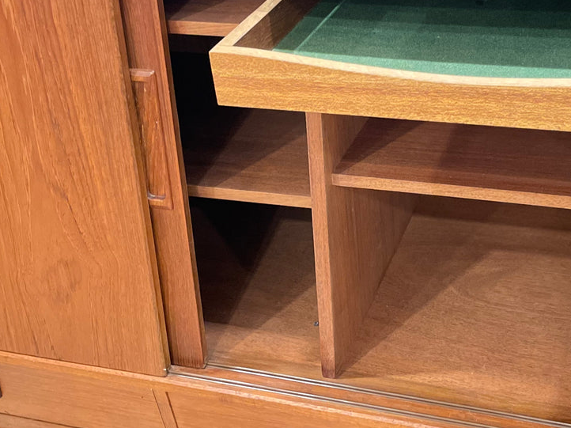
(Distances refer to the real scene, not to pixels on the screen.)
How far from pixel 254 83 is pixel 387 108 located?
0.36 ft

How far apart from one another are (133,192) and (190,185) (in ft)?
0.25

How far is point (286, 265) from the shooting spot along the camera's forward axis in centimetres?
115

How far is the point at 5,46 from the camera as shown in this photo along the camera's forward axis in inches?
33.2

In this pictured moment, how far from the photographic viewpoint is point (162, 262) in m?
0.95

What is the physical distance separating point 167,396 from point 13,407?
9.4 inches

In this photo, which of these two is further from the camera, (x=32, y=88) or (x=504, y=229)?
(x=504, y=229)

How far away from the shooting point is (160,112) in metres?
0.85

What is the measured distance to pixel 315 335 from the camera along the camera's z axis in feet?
3.38

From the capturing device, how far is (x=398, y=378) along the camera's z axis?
3.12 ft

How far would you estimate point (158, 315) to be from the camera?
97 cm

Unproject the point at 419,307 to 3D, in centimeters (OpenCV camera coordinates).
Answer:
(17, 11, 105)

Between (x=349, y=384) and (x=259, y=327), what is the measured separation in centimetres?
15

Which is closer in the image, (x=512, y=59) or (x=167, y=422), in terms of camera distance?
(x=512, y=59)

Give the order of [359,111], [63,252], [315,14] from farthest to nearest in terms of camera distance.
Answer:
[63,252] → [315,14] → [359,111]

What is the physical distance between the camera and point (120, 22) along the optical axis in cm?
81

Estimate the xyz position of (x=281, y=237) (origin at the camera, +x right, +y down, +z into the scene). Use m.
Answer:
(0.00, 0.03, 1.21)

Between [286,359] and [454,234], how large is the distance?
0.32 meters

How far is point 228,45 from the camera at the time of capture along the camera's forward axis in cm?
67

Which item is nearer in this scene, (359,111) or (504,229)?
(359,111)

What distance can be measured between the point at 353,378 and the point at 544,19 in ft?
1.46

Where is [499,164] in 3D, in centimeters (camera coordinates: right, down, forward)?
(21, -5, 84)

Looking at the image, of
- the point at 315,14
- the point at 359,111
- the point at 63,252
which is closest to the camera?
the point at 359,111
